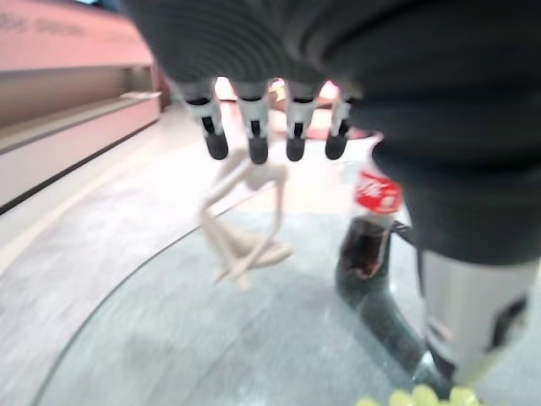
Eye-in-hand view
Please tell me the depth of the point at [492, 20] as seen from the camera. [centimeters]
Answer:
3.4 cm.
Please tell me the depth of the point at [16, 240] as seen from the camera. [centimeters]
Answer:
95.7 cm.
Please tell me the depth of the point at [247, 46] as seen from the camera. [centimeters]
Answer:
5.8 cm.
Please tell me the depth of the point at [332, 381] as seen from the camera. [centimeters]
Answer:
23.9 cm.
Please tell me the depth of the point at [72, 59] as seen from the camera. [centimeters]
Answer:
148.5 cm.
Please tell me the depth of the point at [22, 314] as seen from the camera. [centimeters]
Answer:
69.7 cm.
